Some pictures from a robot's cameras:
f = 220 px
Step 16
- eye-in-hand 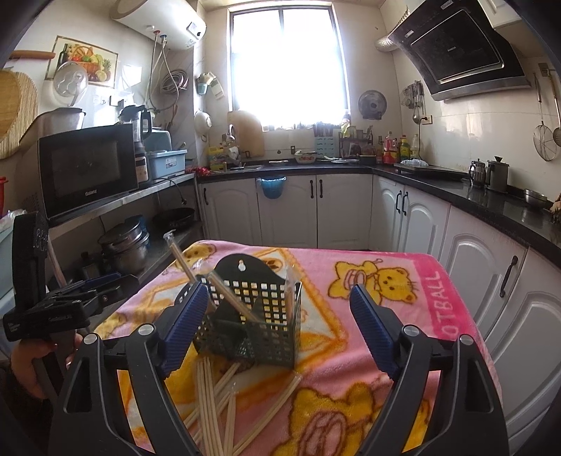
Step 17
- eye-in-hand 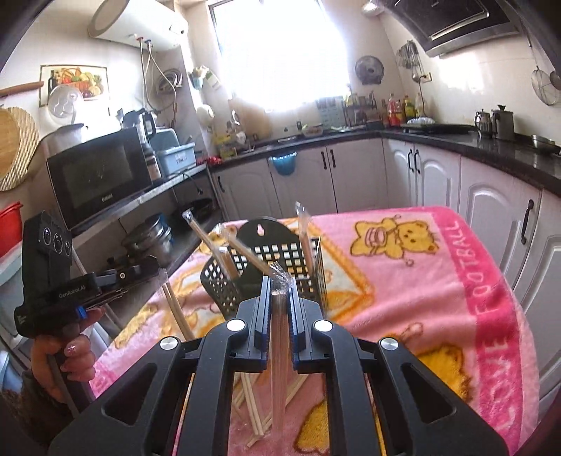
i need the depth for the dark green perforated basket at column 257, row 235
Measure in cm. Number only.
33.1
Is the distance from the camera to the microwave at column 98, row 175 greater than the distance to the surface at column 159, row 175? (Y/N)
N
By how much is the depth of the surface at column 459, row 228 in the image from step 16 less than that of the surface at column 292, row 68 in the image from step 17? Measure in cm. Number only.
106.0
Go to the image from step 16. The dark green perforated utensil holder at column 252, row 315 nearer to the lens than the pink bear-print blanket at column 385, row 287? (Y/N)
Y
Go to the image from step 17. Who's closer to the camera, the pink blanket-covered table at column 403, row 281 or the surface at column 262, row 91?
pink blanket-covered table at column 403, row 281
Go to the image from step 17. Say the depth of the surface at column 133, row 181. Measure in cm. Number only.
64.9
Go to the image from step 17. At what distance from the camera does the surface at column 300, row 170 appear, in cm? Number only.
143.7
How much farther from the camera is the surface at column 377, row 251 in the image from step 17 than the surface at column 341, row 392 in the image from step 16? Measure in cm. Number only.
20.3
